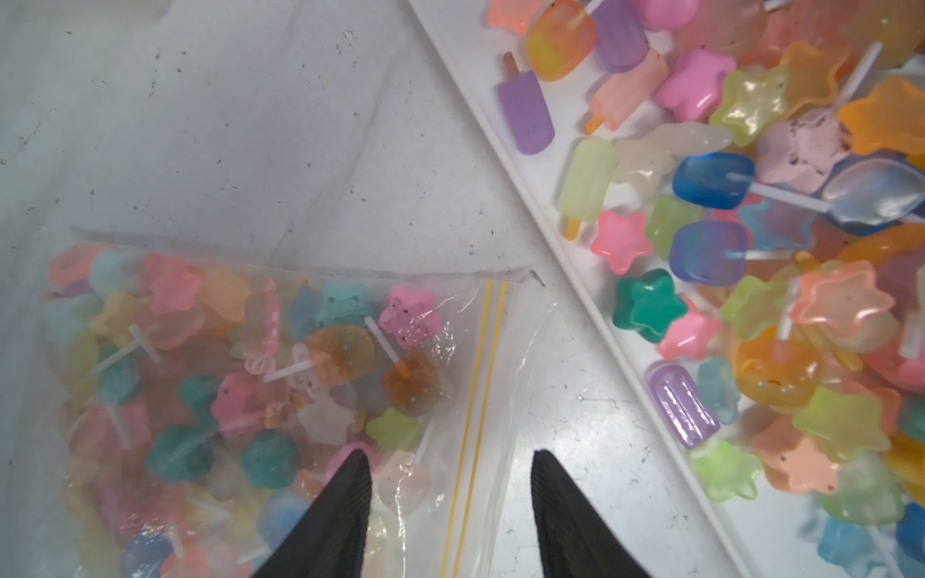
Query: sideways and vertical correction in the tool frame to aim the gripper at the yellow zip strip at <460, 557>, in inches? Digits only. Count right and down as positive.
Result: 0.1, 2.8
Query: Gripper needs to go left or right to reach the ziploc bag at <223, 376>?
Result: left
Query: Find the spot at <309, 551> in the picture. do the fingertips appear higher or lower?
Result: higher
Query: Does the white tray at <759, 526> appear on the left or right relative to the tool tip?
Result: right
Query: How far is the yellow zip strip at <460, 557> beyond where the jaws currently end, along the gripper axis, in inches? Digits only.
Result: 0.5
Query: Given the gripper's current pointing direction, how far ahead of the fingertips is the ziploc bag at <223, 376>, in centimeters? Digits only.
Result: 3.8
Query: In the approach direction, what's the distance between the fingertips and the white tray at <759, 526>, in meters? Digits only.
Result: 0.008
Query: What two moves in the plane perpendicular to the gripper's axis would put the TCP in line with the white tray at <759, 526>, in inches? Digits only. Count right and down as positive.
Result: 4.5, 1.7
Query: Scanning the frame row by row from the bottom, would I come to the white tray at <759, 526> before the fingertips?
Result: yes
